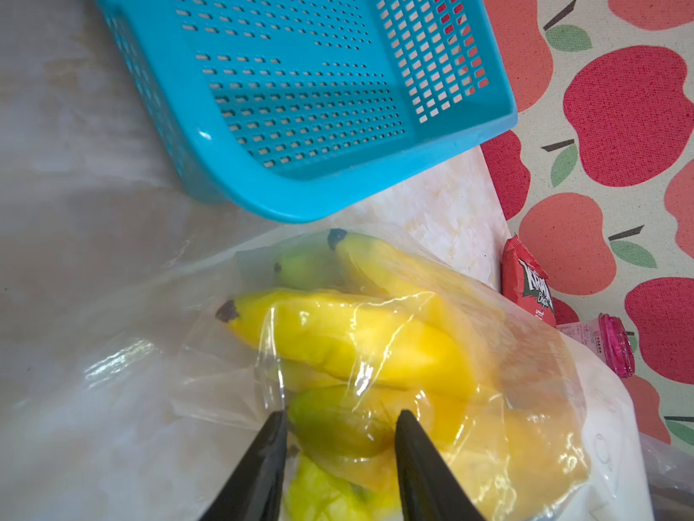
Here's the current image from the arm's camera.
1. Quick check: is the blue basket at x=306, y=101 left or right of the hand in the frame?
left
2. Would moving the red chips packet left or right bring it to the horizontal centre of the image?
left
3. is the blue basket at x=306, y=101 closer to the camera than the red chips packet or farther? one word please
closer
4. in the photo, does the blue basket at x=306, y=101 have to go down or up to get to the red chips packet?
down
